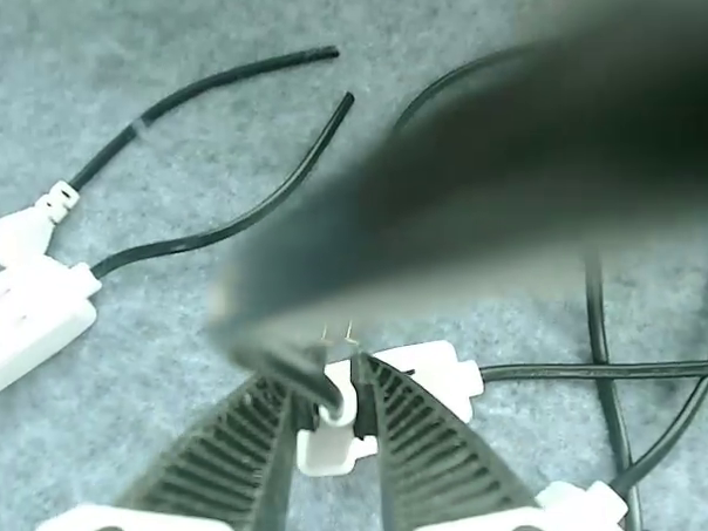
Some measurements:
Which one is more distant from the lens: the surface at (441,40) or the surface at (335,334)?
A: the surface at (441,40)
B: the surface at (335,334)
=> A
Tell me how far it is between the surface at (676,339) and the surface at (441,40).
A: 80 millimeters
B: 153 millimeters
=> B
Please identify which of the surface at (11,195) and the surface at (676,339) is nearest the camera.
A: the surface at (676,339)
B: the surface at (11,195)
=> A
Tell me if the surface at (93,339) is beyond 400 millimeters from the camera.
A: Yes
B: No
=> B
